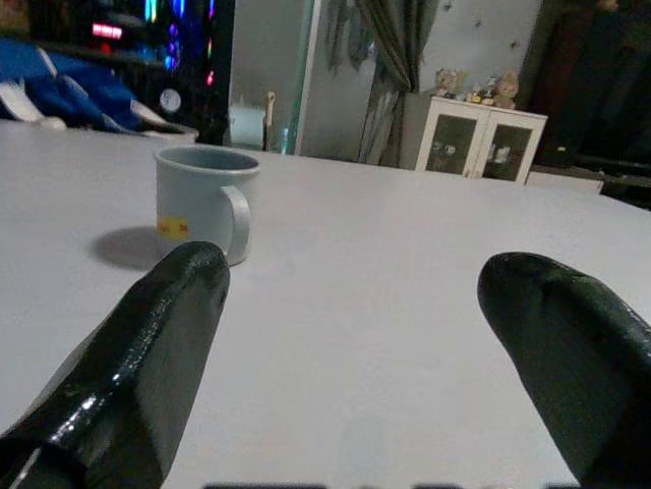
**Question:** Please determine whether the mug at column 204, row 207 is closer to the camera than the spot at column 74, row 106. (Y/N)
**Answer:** Y

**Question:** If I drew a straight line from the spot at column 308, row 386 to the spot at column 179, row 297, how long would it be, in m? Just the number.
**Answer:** 0.152

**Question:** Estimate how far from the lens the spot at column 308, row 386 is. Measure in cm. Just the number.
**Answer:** 20.9

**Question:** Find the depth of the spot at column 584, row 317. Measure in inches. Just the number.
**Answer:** 2.8

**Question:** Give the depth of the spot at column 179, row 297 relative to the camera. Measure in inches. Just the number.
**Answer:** 2.8

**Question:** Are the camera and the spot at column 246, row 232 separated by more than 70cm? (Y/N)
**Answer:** N

